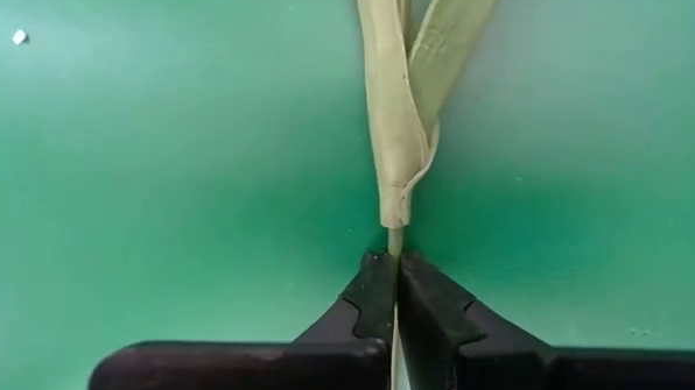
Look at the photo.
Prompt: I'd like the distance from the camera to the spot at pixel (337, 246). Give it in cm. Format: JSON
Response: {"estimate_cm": 10.4}

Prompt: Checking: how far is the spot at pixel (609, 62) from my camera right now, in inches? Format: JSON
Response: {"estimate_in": 3.6}

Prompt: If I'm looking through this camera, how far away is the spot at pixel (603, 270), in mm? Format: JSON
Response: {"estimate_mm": 100}

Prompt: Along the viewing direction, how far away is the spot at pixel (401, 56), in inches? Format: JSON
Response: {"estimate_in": 3.6}

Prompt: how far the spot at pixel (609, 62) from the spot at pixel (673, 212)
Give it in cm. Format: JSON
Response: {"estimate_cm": 4.2}

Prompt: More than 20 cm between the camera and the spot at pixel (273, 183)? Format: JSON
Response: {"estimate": false}

